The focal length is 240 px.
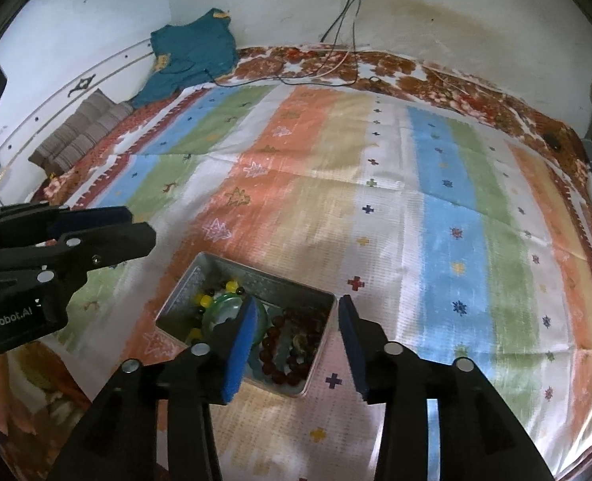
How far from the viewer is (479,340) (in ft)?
0.701

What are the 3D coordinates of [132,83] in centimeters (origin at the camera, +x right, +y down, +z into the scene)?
(-71.7, -68.5, 71.8)

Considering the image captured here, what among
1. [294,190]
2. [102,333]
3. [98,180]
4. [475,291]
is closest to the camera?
[102,333]

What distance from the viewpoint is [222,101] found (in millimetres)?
587

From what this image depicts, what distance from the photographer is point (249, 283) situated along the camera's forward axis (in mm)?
241

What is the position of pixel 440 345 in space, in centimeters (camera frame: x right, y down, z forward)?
(15.9, 11.5, 21.6)

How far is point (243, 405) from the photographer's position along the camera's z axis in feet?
0.616

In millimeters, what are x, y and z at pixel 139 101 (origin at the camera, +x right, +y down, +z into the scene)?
(-583, -521, 661)

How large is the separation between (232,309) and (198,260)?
6.5cm

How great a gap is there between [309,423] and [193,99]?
835mm

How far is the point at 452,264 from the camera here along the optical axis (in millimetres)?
279

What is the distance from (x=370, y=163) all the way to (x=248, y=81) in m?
0.571

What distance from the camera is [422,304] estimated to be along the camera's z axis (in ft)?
0.818

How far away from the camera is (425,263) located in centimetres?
28.2

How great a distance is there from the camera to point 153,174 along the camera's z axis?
411mm

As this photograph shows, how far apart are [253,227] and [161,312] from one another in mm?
175

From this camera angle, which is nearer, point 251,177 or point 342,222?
point 342,222

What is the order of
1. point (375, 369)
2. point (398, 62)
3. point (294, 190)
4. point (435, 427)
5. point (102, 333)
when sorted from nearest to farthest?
point (375, 369) → point (435, 427) → point (102, 333) → point (294, 190) → point (398, 62)

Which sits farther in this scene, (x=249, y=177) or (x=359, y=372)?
(x=249, y=177)

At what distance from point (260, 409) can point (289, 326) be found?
0.091m

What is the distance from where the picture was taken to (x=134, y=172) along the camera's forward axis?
1.401ft

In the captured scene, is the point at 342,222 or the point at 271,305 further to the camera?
the point at 342,222

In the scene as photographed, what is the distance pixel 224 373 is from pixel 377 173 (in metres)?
0.379
